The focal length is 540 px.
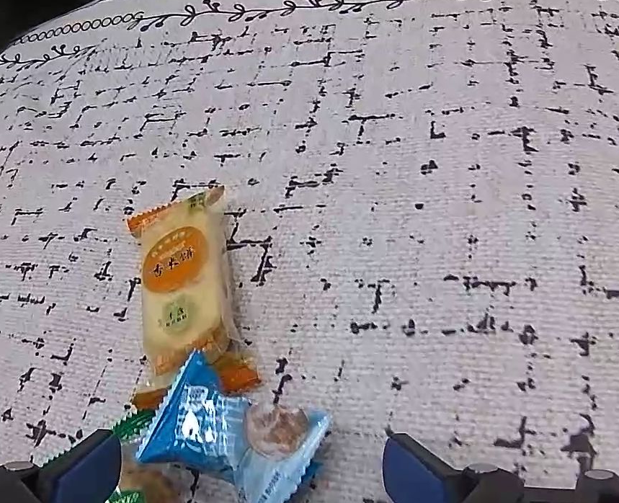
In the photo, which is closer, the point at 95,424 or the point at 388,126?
the point at 95,424

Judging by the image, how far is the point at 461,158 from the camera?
0.738 feet

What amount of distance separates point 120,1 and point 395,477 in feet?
1.45

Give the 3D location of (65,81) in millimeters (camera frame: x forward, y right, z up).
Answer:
(373, -184, 136)

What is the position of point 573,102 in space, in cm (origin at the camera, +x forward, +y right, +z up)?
(22.8, 12.7, 7.3)

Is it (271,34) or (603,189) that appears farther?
(271,34)

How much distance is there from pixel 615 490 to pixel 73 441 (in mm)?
197

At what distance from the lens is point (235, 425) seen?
150 millimetres

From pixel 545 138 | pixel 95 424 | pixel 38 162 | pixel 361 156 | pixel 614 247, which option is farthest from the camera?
pixel 38 162

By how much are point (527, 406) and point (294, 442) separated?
7.3 centimetres

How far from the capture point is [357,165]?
24.2 centimetres

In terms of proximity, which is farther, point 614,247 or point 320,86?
point 320,86

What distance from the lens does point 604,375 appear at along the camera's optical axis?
0.15 metres

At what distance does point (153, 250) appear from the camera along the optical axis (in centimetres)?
21.8

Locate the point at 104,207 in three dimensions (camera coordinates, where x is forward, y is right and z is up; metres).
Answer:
(0.272, -0.108, 0.025)

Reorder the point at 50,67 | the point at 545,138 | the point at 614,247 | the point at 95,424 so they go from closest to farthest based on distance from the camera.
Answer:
the point at 614,247 → the point at 95,424 → the point at 545,138 → the point at 50,67

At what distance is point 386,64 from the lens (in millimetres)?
284

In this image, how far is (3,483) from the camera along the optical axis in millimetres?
76

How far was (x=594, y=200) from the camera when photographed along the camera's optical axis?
0.19m

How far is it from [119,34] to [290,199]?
0.25 meters

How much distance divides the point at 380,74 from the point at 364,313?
14.9 centimetres

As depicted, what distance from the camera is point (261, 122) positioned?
28.3 cm

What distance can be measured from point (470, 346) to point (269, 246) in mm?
96
